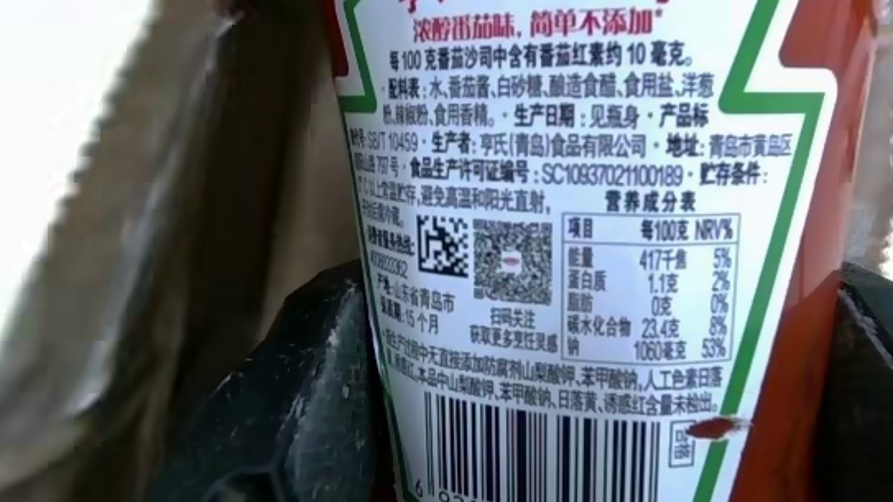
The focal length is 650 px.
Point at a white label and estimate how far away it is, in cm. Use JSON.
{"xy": [584, 139], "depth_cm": 5.8}
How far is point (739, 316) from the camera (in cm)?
6.1
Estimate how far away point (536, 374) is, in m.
0.06
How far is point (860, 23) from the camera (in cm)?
6.1
